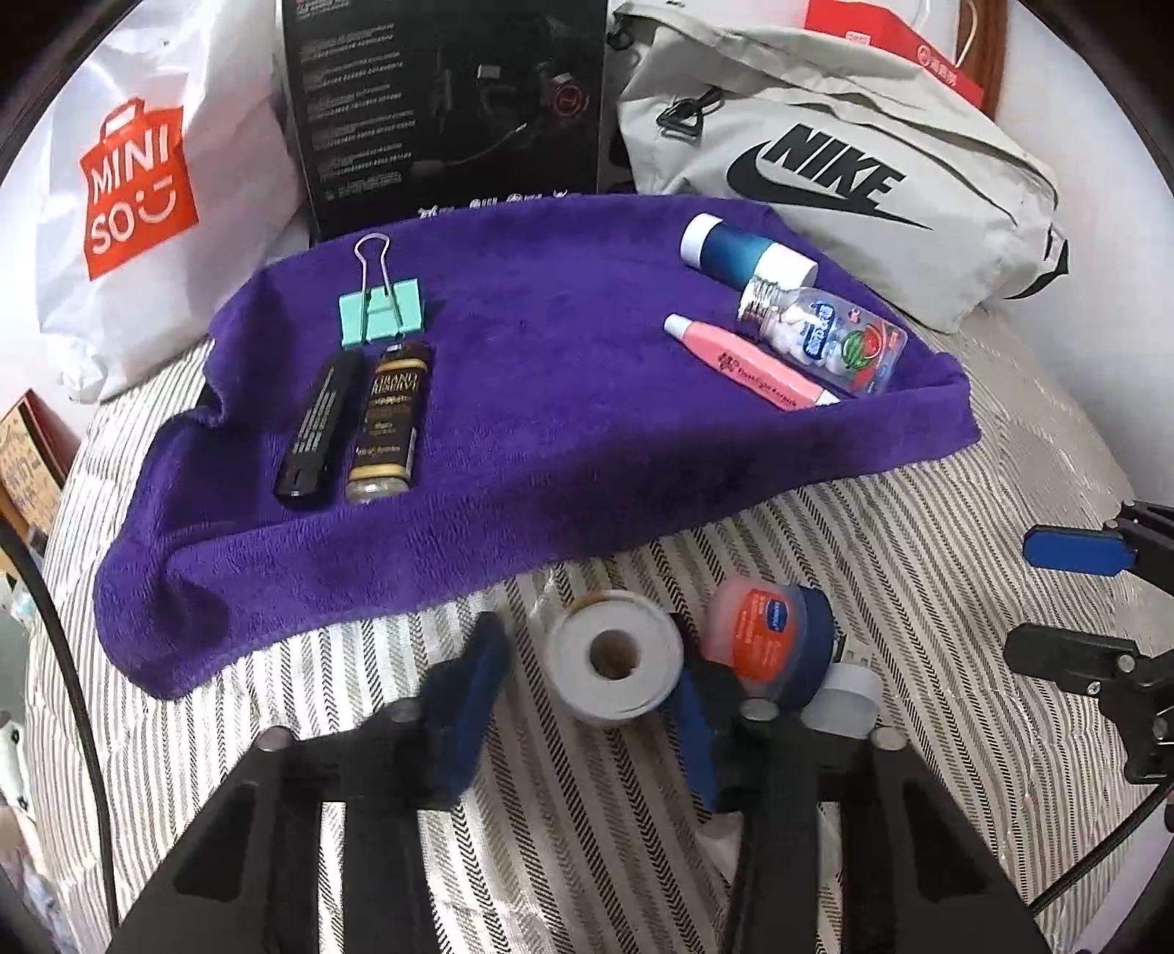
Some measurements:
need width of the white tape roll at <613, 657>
3.0 cm.

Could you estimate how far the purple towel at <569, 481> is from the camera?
11.1 cm.

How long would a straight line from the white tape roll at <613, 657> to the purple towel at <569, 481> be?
4.4 cm.

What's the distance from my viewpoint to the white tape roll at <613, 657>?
10.4 cm.

